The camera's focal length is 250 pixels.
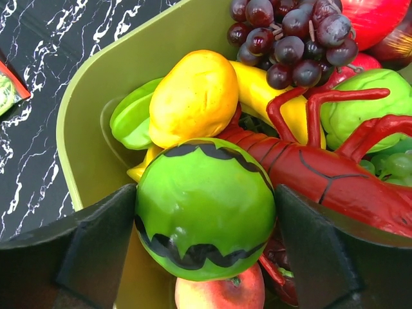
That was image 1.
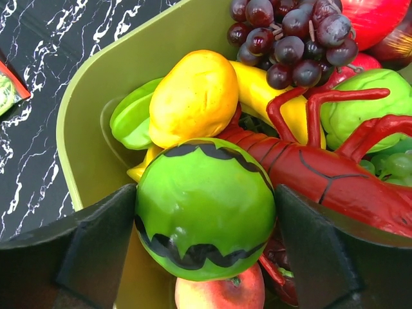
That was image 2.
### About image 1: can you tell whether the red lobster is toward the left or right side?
right

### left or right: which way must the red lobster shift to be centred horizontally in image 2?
left

